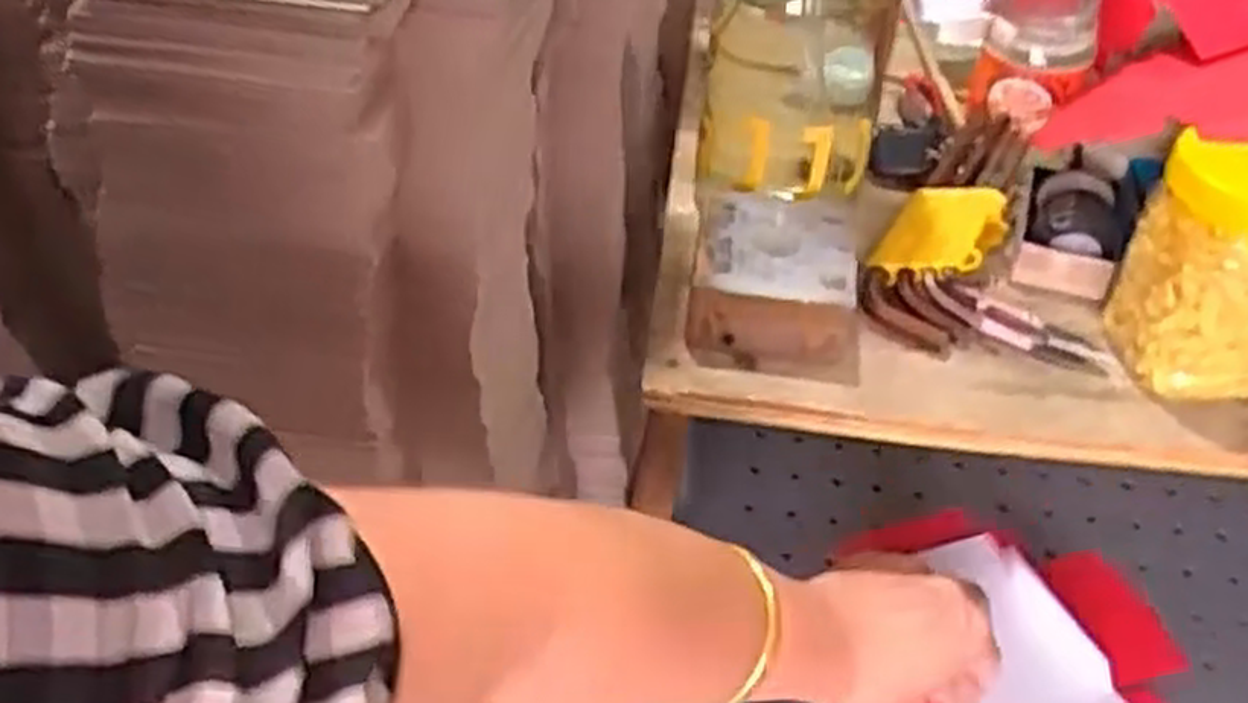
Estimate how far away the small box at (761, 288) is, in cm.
54.1
